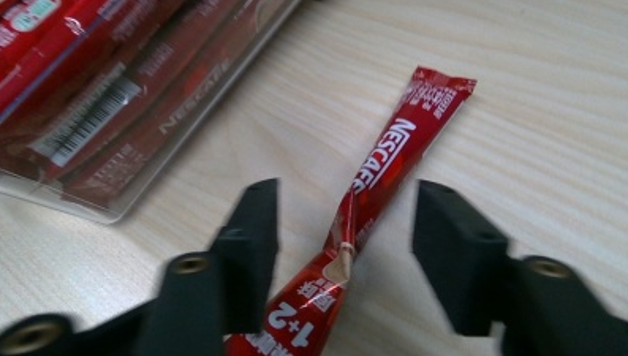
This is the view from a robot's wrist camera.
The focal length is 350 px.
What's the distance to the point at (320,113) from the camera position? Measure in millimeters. approx. 152 mm
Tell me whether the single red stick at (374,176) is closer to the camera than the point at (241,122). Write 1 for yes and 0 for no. 1
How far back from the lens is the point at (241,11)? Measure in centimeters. approx. 12.9 cm
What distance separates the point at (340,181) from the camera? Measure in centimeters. approx. 13.7 cm
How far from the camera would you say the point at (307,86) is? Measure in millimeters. approx. 159 mm
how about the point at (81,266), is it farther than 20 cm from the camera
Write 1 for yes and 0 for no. 0
